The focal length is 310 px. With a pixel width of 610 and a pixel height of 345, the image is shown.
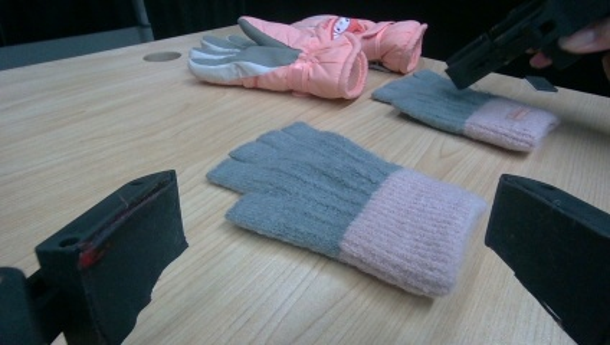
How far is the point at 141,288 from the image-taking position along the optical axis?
0.241ft

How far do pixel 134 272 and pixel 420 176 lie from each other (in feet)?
0.509

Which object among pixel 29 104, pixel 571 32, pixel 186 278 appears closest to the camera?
pixel 186 278

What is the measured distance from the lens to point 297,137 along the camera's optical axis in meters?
0.241

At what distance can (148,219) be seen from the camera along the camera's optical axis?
76 millimetres

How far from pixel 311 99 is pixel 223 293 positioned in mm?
221

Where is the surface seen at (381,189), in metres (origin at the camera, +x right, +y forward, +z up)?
(0.043, 0.172, -0.009)

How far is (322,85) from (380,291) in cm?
20.2

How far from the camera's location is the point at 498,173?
220mm

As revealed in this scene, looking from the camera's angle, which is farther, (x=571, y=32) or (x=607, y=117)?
(x=607, y=117)

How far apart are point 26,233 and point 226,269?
11.4cm

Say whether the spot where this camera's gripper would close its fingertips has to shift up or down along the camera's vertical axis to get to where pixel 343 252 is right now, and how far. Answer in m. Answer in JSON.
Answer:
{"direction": "down", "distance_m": 0.032}

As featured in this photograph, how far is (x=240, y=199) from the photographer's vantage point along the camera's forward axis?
180 millimetres

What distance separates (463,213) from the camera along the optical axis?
15.2 cm

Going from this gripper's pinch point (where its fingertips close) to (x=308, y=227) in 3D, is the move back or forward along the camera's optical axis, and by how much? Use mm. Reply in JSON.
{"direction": "forward", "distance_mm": 47}

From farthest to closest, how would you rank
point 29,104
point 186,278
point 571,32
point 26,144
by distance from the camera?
point 29,104, point 26,144, point 571,32, point 186,278

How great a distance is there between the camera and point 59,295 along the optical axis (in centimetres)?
5.8

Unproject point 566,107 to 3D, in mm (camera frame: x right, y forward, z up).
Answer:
(269, 316, 67)

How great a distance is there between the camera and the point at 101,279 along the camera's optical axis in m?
0.061

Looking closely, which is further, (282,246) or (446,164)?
(446,164)

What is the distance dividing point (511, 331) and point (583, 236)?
0.289 feet

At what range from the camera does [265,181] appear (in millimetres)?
193

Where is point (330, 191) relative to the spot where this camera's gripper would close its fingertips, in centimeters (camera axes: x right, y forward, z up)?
(0.5, 7.0, -0.5)

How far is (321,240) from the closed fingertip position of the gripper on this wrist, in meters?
0.049

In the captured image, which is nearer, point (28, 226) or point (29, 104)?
point (28, 226)

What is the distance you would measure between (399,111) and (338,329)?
225 mm

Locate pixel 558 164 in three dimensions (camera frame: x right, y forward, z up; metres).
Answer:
(0.191, 0.231, 0.006)
